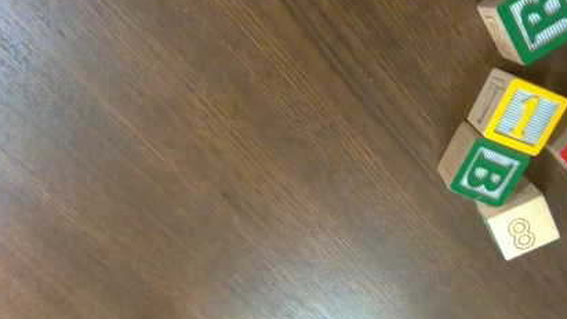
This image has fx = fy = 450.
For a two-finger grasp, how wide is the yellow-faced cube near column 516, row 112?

3.8 cm

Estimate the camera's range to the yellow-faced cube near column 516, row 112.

20.8 cm

